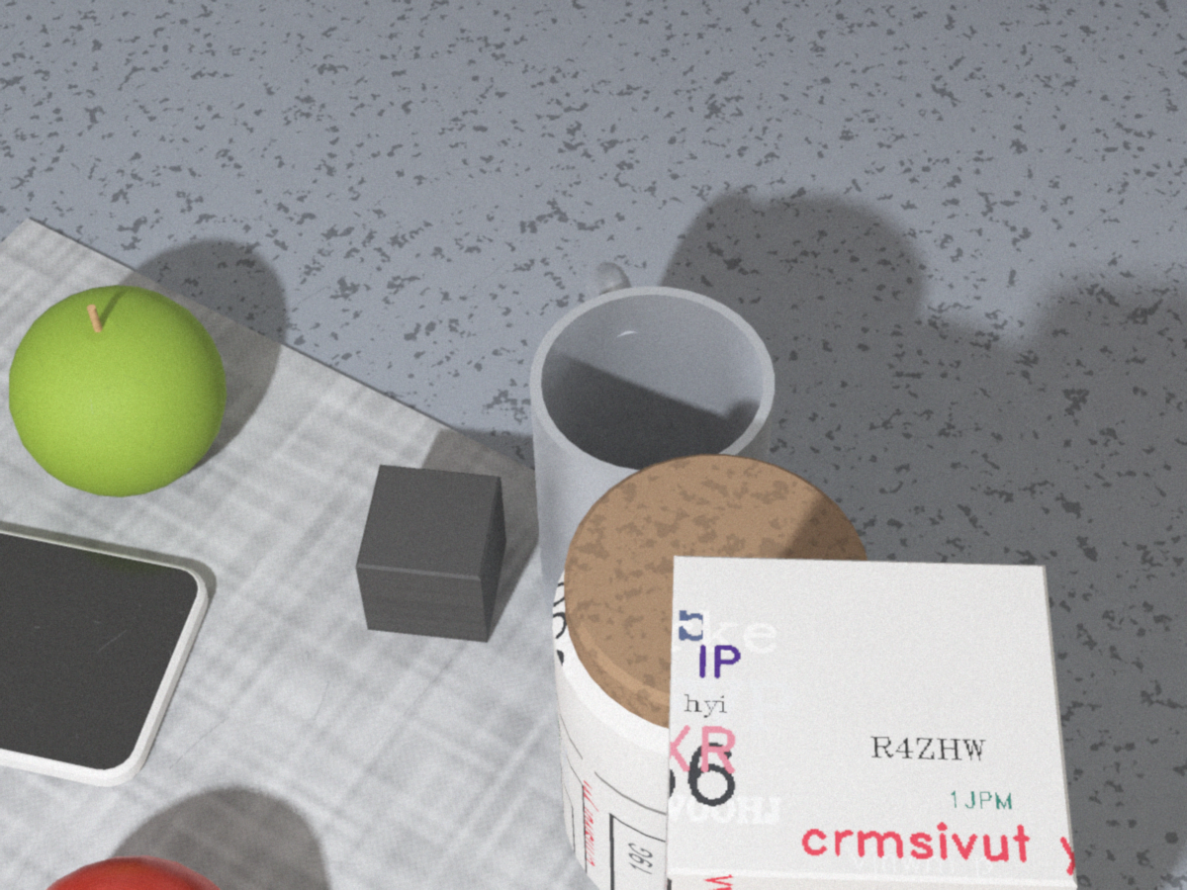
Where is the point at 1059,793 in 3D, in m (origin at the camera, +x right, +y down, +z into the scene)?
(0.085, 0.064, 0.383)

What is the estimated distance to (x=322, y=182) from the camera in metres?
0.753

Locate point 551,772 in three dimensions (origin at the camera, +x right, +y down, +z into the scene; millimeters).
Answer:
(-12, 95, 612)

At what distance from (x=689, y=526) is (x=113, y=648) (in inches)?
8.23

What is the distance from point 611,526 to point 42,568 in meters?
0.221

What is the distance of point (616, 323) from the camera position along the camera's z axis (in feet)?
1.947

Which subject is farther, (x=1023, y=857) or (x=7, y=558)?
(x=7, y=558)

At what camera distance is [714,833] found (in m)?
0.380

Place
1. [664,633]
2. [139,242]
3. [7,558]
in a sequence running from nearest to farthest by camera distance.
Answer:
1. [664,633]
2. [7,558]
3. [139,242]

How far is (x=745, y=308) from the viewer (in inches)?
28.19

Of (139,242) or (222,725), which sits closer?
(222,725)

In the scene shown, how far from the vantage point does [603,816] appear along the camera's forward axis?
54.3cm

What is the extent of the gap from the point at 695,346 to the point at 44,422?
19.8 centimetres

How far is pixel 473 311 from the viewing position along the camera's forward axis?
71.7 centimetres

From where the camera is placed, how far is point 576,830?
1.884 feet

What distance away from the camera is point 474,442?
0.682 metres

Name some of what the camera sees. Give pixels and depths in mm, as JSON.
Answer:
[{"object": "block", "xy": [432, 553], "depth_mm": 613}]

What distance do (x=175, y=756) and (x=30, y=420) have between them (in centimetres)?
11.1
